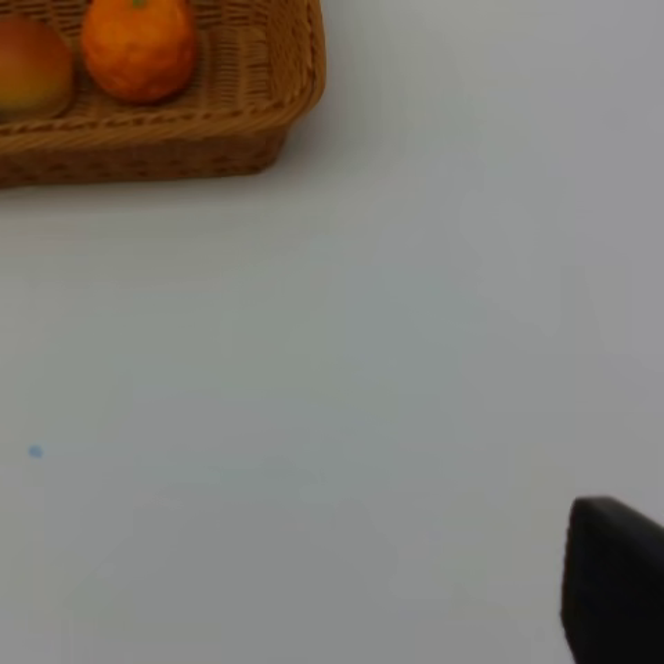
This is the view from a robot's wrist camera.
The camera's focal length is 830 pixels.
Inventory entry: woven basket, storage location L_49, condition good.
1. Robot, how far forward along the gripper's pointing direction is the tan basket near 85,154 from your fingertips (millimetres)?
Around 390 mm.
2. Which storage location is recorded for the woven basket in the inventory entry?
Location L_49.
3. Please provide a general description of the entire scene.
A brown woven basket holding an orange citrus fruit and a rounded, golden-brown item sits at the upper left of a plain, pale surface. Most of the surface is empty apart from a small blue spot on the left. A dark object, likely part of the gripper, enters the view at the lower right.
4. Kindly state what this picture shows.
The picture shows a pale, mostly bare surface with part of a woven basket containing an orange fruit and a rounded golden-brown item, along with a dark shape at the lower right edge.
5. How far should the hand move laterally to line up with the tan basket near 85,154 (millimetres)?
Left by 81 mm.
